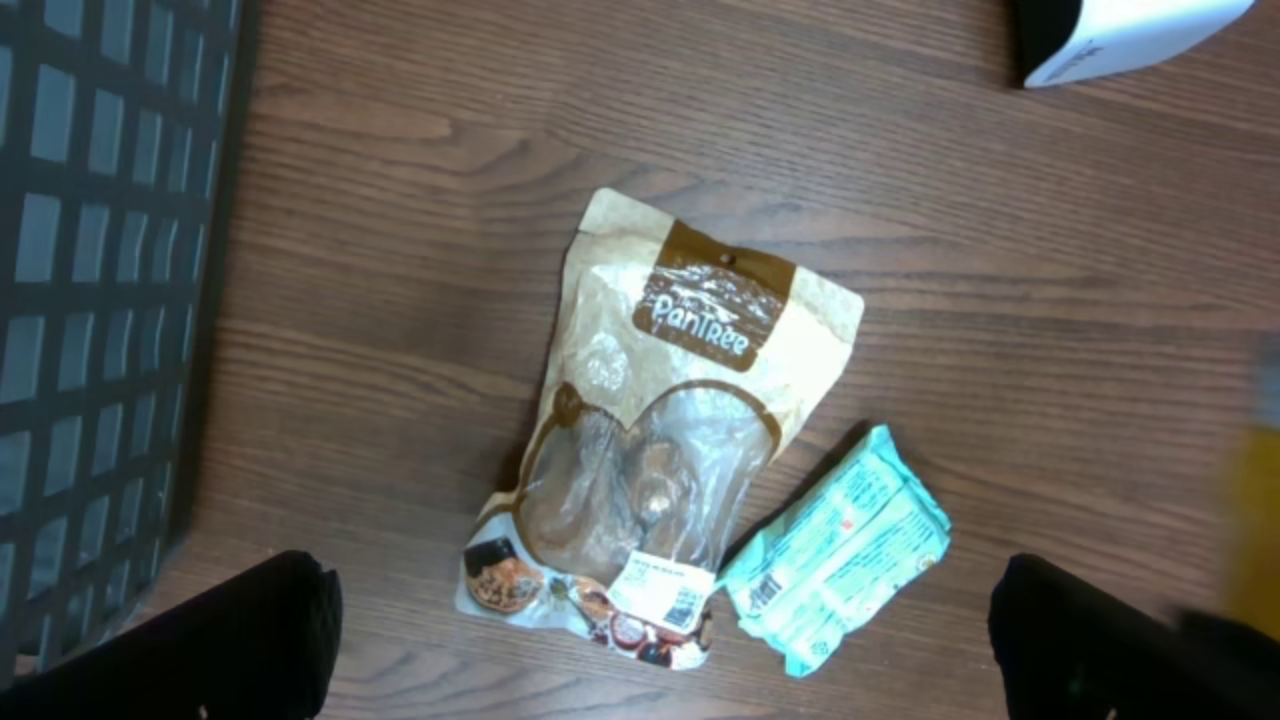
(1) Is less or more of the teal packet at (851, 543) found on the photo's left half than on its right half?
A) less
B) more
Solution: A
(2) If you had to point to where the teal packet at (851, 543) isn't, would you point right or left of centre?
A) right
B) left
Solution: B
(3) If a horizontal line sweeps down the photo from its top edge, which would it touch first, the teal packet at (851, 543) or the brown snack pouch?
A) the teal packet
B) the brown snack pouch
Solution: B
